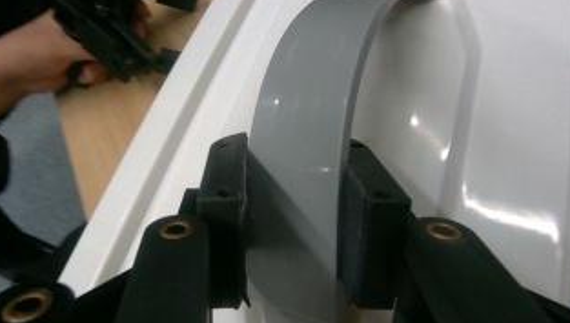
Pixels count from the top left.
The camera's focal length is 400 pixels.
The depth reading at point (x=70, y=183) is forty-four inches.
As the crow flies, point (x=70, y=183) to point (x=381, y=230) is forty-nine inches.
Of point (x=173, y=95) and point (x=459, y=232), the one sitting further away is point (x=173, y=95).
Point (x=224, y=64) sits eight inches from the camera.
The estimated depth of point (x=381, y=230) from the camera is three inches.
